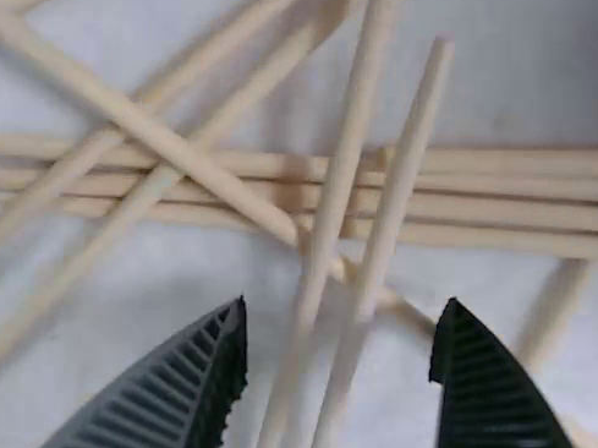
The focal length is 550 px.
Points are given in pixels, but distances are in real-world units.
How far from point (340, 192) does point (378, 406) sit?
0.219 ft

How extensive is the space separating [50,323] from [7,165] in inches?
1.75

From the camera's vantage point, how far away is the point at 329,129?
128mm

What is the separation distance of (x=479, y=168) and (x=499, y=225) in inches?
0.58

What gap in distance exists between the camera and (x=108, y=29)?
124mm

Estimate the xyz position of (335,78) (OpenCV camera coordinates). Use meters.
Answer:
(0.008, -0.033, 0.125)

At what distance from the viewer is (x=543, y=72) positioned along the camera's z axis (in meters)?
0.122

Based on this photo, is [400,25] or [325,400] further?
[325,400]

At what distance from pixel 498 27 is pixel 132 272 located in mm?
105

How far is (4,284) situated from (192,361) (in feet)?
0.234

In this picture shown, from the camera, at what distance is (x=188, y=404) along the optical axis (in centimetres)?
9.6

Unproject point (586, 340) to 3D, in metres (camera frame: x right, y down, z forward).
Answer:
(0.073, 0.030, 0.143)

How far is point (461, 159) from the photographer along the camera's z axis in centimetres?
12.8

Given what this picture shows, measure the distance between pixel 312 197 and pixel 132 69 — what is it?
0.051 m

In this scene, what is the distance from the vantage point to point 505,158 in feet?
0.417

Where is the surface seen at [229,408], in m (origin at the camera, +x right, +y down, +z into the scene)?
(-0.014, 0.037, 0.111)

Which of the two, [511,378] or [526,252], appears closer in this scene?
[511,378]

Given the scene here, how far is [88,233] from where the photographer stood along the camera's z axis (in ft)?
0.462

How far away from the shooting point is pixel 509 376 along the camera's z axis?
0.334 feet

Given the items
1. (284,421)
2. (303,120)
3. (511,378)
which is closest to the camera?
(511,378)

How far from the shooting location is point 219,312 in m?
0.121

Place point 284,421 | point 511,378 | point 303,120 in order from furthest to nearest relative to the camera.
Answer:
point 284,421 → point 303,120 → point 511,378
